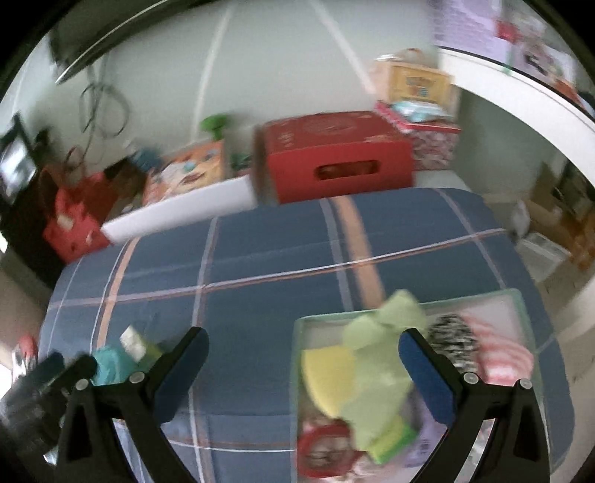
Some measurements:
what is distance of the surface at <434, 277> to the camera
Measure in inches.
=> It's about 10.6 inches away.
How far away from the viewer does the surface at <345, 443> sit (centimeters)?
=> That's 15.2 centimeters.
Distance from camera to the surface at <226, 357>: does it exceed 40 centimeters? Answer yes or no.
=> No.
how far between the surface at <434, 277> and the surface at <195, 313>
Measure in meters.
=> That's roughly 0.326 meters.
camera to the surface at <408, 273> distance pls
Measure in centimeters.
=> Roughly 27.9 centimeters from the viewpoint.
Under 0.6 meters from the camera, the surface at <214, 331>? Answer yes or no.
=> Yes.
